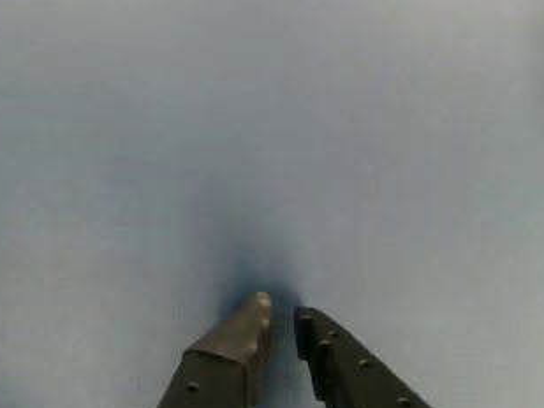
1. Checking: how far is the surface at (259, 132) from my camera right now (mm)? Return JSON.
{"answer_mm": 125}
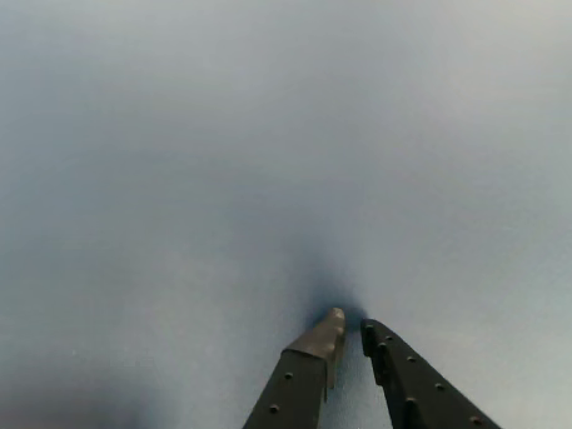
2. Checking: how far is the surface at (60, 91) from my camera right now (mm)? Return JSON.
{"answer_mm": 129}
